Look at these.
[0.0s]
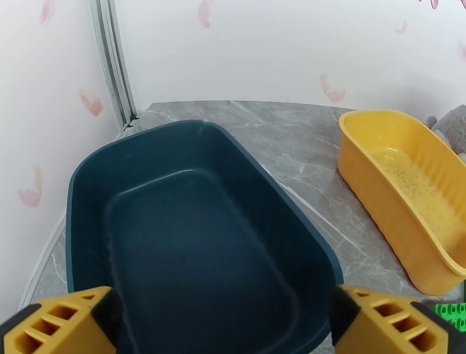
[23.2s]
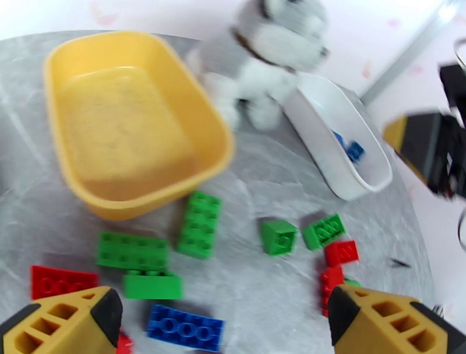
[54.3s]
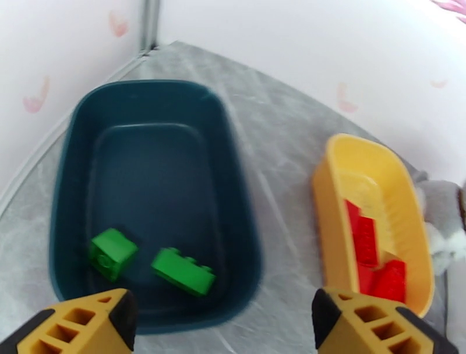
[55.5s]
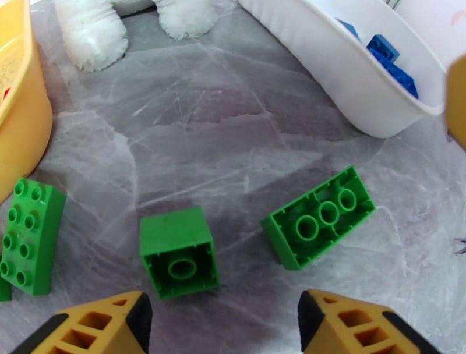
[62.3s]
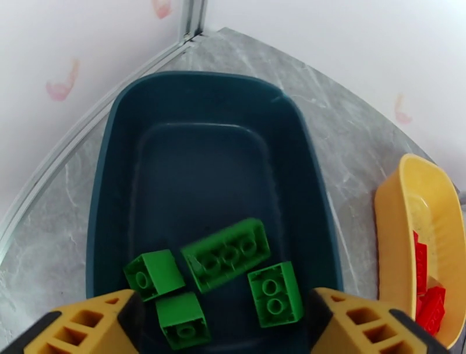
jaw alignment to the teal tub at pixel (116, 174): 87 millimetres to the left, 8 millimetres up
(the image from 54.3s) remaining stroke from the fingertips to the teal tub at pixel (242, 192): 119 millimetres
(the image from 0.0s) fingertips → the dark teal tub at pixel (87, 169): 207 millimetres
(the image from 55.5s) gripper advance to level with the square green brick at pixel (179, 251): 22 millimetres
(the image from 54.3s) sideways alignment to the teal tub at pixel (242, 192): 11 millimetres to the right
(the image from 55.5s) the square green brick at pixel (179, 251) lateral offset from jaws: 23 millimetres to the left
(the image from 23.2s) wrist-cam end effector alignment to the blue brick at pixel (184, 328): 38 millimetres to the left, 108 millimetres down
